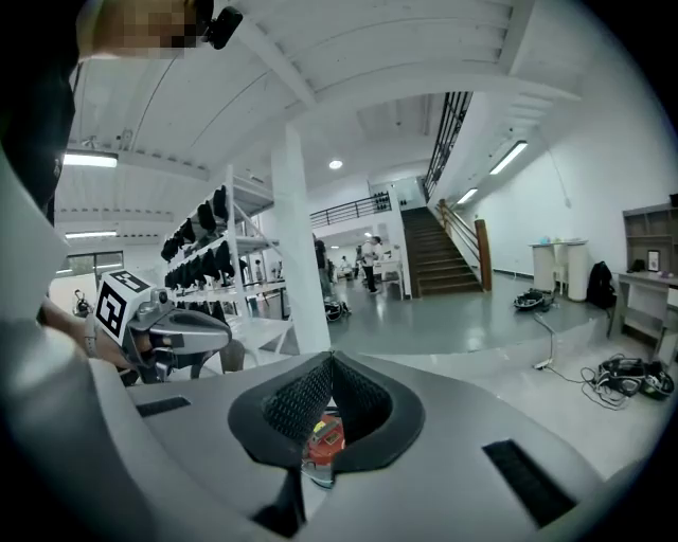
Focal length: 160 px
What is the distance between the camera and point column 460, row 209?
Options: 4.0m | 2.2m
4.0m
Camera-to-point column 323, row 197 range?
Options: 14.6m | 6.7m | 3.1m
6.7m
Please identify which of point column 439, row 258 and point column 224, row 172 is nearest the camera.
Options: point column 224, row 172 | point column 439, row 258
point column 224, row 172
